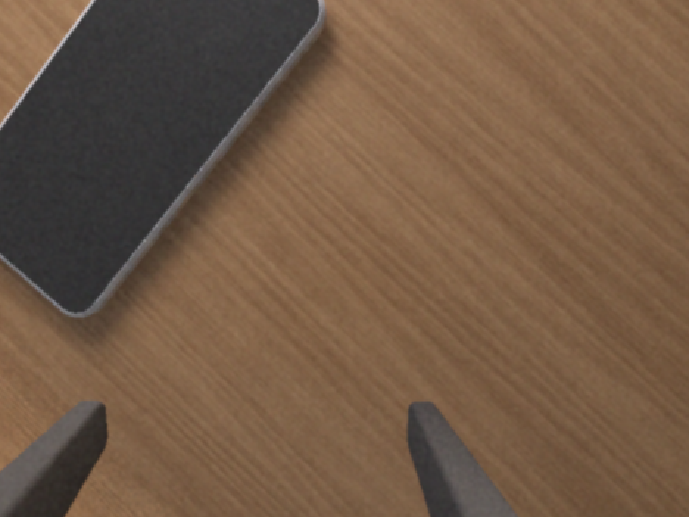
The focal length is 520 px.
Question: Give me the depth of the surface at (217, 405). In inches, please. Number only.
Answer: 8.2

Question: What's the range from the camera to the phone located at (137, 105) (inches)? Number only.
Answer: 7.6

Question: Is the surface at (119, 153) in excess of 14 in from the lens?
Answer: No.

